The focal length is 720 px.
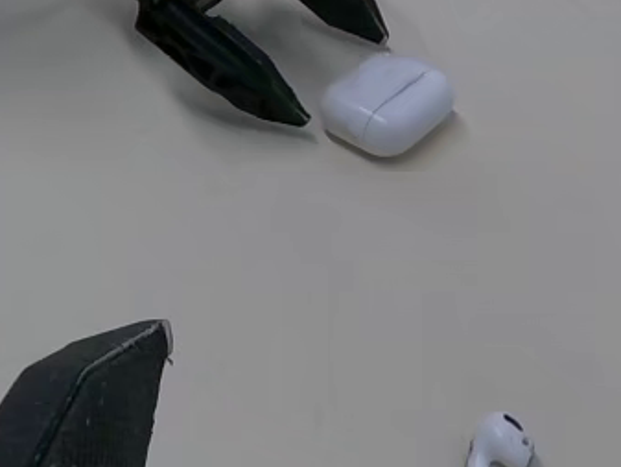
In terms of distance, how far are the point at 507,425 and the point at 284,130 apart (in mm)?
161

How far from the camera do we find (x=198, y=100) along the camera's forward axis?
1.047ft

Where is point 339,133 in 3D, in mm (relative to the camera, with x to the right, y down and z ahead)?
(12, -40, 291)

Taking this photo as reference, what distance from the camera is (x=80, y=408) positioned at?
7.4cm

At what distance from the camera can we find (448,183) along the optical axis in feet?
0.937

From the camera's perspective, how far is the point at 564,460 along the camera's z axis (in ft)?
0.652

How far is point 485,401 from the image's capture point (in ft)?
0.700

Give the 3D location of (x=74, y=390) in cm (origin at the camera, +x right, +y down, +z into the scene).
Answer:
(-2.4, 1.6, 7.5)

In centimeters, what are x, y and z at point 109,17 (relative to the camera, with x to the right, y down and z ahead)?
(-9.6, -10.3, 35.8)

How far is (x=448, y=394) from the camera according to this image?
216 mm

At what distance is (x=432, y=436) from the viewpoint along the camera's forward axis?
20.6 cm

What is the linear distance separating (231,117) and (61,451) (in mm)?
253

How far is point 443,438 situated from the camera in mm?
205

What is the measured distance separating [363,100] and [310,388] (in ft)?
0.396

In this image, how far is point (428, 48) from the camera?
0.351 metres

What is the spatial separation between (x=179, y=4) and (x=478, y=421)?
7.53 inches

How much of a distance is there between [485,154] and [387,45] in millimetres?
86
